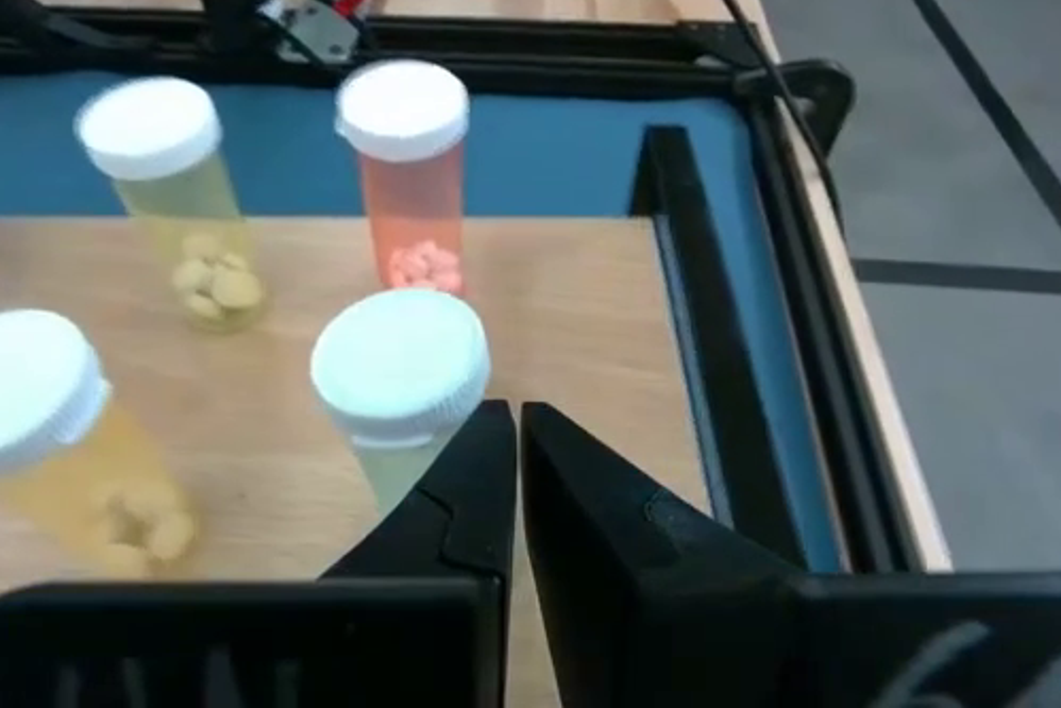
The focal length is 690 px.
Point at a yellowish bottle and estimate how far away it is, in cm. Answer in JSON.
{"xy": [11, 417], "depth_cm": 10.0}
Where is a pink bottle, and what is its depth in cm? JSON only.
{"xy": [405, 98], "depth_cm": 14.4}
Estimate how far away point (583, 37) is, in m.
0.508
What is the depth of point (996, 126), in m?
1.753
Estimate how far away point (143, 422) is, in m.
0.169
